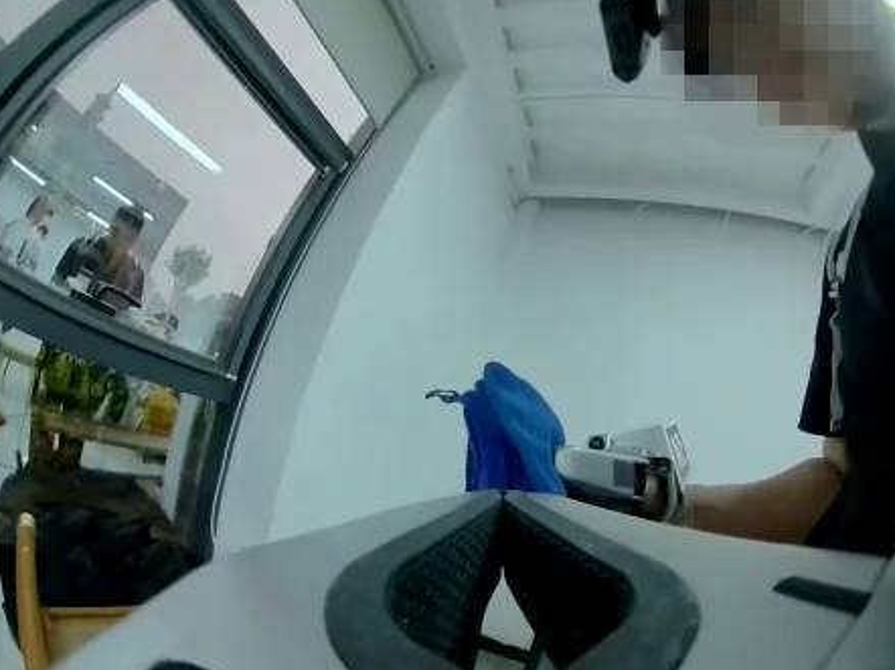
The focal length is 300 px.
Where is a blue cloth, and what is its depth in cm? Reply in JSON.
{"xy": [511, 428], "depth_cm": 18.6}
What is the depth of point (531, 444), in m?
0.183
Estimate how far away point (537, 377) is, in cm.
149.9
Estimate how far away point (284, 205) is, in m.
0.795
